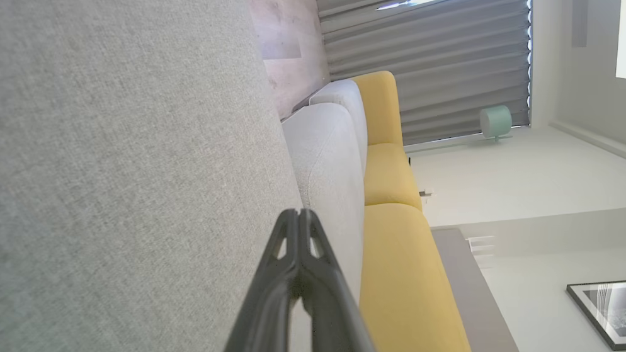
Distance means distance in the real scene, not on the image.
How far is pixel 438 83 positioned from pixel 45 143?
149.18 inches

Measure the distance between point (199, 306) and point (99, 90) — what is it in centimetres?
12.0

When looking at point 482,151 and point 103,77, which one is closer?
point 103,77

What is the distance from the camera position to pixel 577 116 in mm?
3073

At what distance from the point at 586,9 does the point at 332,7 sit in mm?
2292

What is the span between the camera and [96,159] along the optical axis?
0.12m

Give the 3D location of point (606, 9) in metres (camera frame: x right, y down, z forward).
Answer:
(2.356, -1.340, 2.530)

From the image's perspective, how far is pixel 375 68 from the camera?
350.1 centimetres

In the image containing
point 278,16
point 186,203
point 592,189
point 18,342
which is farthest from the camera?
point 592,189

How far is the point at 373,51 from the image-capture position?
344.8 centimetres

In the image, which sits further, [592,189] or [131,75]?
[592,189]

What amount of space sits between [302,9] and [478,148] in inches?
84.61

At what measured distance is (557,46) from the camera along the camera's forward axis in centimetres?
314.0

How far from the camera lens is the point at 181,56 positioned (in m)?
0.19

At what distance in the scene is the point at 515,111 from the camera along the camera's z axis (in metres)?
3.46

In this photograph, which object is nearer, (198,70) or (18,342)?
(18,342)

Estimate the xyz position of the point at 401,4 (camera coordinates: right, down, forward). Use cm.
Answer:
(89.5, -174.5, 325.1)

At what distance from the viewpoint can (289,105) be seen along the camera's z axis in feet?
5.87

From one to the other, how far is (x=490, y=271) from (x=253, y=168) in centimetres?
206.7

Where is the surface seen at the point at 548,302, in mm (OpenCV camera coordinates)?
(1219, 657, 1582)

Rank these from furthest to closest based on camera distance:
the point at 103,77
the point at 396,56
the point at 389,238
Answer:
the point at 396,56 > the point at 389,238 > the point at 103,77

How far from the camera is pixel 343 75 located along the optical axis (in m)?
3.56

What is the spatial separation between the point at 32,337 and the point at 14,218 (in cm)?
4.0
